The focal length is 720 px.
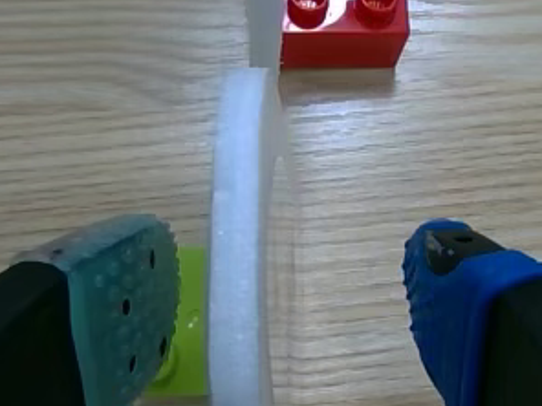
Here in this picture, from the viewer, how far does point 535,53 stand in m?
0.195

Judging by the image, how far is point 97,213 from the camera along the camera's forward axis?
7.44 inches

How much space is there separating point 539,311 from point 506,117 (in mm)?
125

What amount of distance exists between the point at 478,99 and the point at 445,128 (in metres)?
0.013

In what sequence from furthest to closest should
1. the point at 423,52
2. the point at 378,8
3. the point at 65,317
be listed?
the point at 423,52 > the point at 378,8 > the point at 65,317

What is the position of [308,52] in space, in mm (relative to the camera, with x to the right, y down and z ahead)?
(10, -39, 187)

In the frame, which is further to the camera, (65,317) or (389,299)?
(389,299)

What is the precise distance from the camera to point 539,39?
0.196 meters

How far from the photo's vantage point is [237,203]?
77mm

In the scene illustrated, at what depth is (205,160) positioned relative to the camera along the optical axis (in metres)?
0.191

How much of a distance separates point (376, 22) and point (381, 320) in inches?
2.94

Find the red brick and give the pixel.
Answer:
[346,15]

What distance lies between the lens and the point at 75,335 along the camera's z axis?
0.088 metres

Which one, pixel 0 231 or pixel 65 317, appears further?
pixel 0 231

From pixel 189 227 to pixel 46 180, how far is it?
0.038 m

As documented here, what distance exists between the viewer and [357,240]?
186 millimetres

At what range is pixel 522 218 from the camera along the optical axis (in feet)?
0.607

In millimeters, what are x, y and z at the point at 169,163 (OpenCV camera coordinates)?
(-26, -10, 191)
